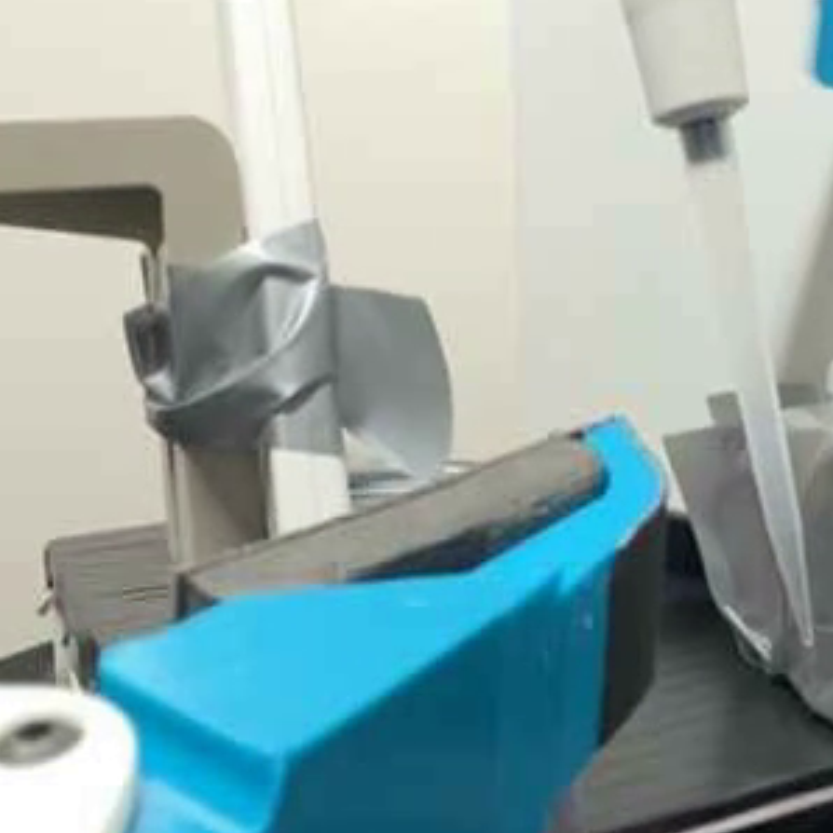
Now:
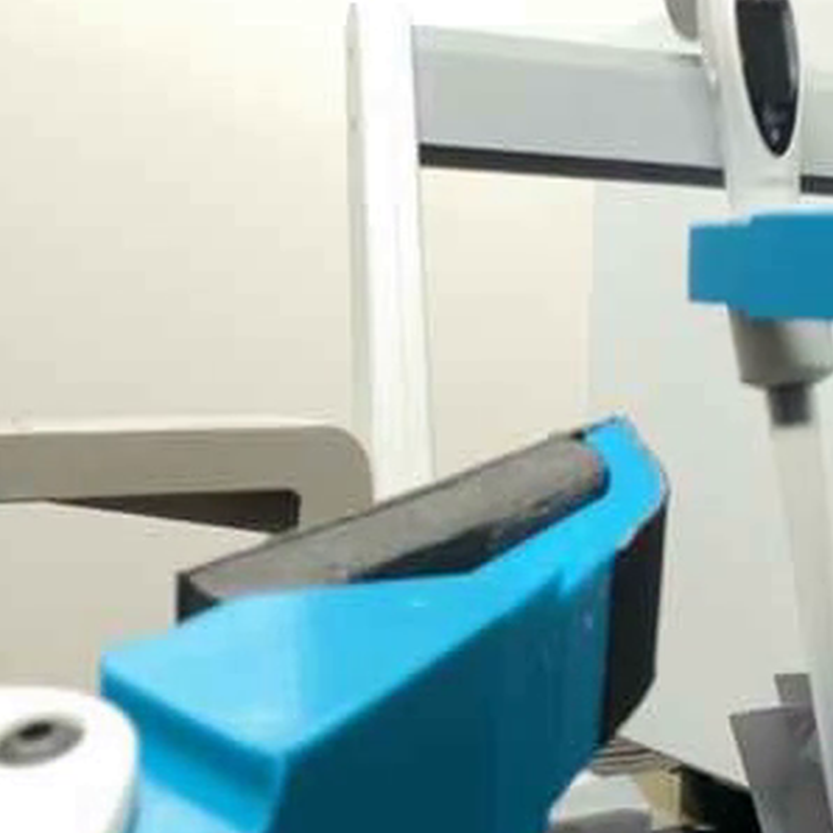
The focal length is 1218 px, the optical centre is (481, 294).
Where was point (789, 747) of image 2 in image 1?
[723, 462]
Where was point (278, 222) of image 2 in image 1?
[191, 12]
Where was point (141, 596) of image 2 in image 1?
[90, 406]
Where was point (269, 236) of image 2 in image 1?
[183, 28]
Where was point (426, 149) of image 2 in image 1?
out of view
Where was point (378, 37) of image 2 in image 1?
out of view
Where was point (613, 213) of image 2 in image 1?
out of view
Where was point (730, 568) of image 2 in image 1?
[664, 303]
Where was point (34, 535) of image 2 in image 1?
out of view
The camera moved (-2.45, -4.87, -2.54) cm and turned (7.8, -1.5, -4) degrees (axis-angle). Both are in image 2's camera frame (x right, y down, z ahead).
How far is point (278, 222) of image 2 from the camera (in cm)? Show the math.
Same point in image 1: (191, 12)
Lens distortion: small
Without the rotation = (191, 12) rotated by (-7.8, 1.5, 4) degrees = (245, 166)
Shift in y = 166 - 222 = -56 px
Pixels from centre = 166 - 294 = -128 px
Depth = (focal length × move down - pixels from centre × move ahead) / shift = (1218 × (-4.87) - (-128) × (-2.54)) / (-56) = (-5931.66 - 325.12) / (-56) = -6256.78 / (-56) = 111.7 cm
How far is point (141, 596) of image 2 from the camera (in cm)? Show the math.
Same point in image 1: (90, 406)
Lens distortion: small
Without the rotation = (90, 406) rotated by (-7.8, 1.5, 4) degrees = (105, 548)
Shift in y = 548 - 596 = -48 px
Pixels from centre = 548 - 294 = 254 px
Depth = (focal length × move down - pixels from centre × move ahead) / shift = (1218 × (-4.87) - 254 × (-2.54)) / (-48) = (-5931.66 - (-645.16)) / (-48) = -5286.5 / (-48) = 110.1 cm
